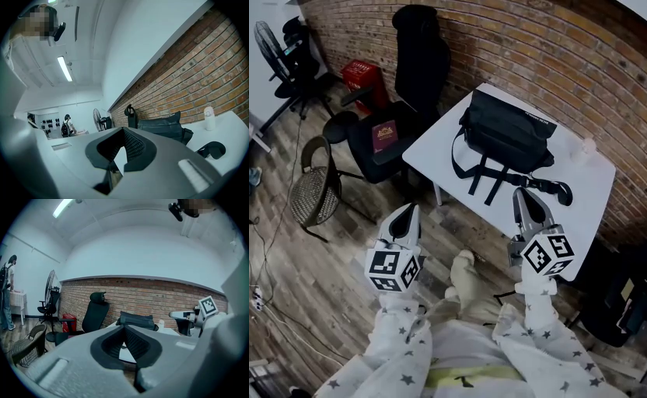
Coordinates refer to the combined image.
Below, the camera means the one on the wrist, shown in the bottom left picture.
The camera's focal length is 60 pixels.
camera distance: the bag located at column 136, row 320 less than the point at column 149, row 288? Yep
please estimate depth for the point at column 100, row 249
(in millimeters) 1016
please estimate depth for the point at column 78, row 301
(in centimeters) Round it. 113
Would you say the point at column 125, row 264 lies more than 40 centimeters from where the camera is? Yep
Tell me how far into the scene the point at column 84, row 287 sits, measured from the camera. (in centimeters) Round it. 114
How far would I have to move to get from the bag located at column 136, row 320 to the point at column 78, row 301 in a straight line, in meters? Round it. 1.32
